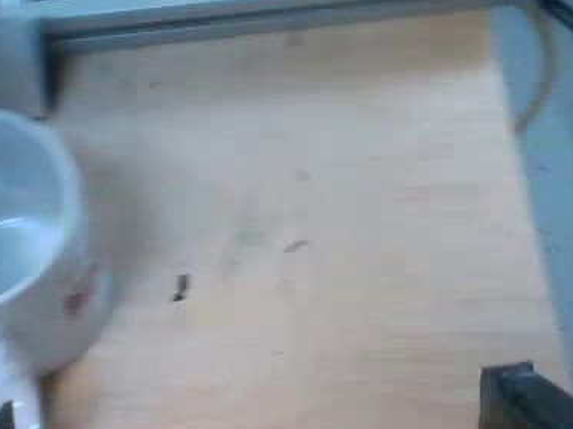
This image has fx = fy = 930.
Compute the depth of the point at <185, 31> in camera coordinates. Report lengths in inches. 18.5
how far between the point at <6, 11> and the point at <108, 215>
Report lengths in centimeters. 10.3
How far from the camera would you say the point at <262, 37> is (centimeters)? 47.9
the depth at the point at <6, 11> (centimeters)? 39.1
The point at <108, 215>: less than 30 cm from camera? no
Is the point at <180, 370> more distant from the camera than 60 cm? no
